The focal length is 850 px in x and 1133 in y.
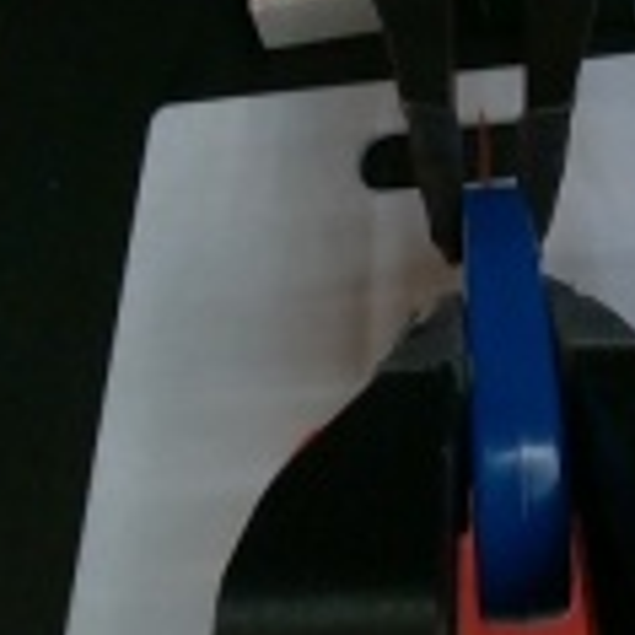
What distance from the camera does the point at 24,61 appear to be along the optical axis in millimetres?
438

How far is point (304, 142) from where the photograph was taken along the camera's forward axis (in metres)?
0.373

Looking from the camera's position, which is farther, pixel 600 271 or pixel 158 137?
pixel 158 137

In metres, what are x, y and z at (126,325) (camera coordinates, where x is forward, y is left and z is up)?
(0.361, 0.075, -0.002)

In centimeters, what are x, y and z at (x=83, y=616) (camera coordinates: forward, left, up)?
(32.0, 8.0, -7.7)

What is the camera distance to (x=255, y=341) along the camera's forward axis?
1.122ft

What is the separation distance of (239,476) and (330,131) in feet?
0.391

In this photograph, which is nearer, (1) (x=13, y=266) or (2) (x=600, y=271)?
(2) (x=600, y=271)

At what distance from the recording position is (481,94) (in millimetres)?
359

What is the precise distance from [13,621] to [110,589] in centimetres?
3.7

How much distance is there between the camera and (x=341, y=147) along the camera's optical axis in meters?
0.366

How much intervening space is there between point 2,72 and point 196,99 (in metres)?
0.106

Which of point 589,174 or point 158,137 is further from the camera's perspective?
point 158,137

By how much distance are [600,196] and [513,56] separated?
6.8 cm

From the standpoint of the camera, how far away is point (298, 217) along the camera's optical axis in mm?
358

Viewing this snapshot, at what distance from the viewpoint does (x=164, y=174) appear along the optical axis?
38.5 cm

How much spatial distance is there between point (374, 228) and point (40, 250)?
148mm

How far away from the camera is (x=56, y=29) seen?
44.0 cm

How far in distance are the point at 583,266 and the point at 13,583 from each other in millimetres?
228

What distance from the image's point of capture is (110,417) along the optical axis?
347 millimetres

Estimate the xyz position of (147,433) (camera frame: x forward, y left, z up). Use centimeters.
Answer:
(34.0, 6.3, -3.2)
